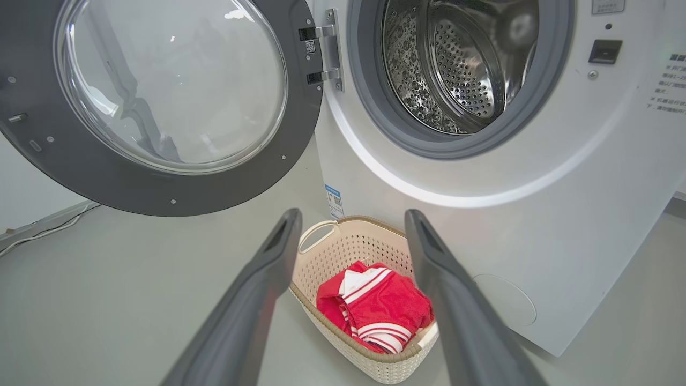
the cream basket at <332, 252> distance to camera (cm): 58
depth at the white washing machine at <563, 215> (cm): 32
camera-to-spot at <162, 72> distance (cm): 32
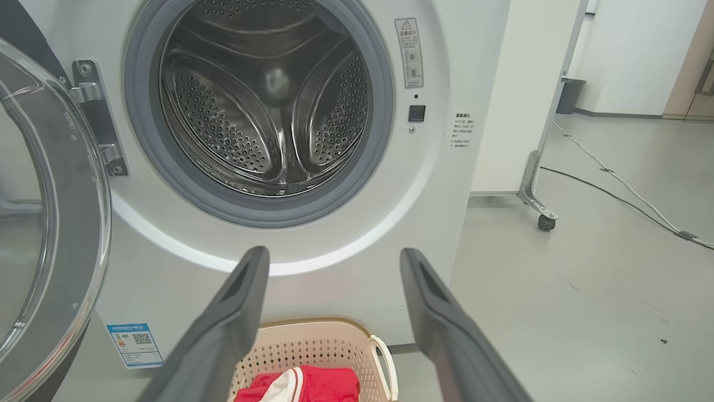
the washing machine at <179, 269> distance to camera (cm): 47
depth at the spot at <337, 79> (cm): 75
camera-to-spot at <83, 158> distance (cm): 26
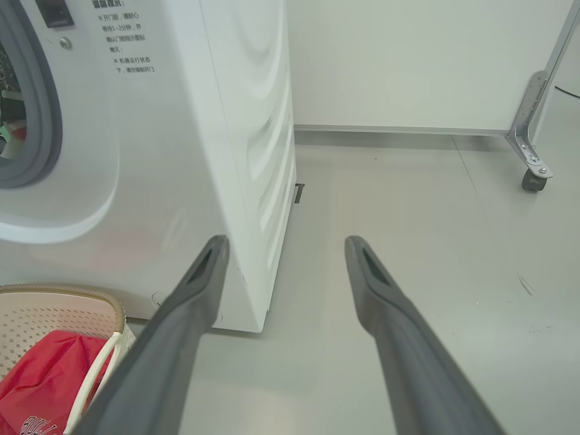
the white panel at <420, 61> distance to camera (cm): 74
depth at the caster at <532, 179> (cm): 74
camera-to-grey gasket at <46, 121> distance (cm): 27
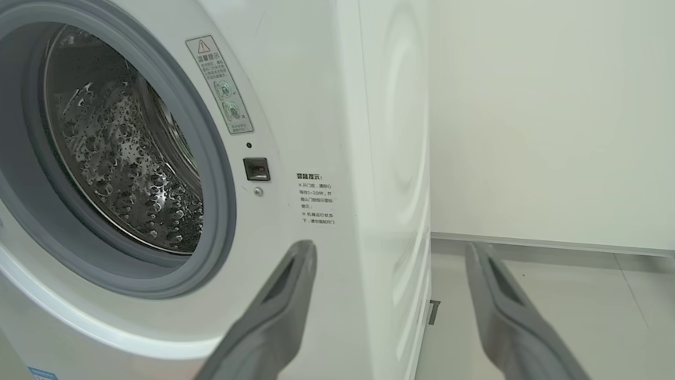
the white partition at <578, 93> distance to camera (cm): 76
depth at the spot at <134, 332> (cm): 51
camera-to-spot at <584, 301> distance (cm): 80
